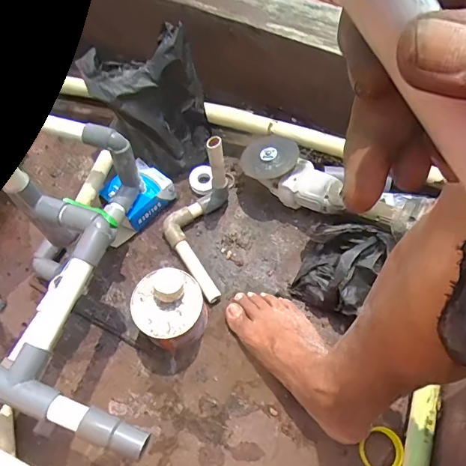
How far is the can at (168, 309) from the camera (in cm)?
61.5
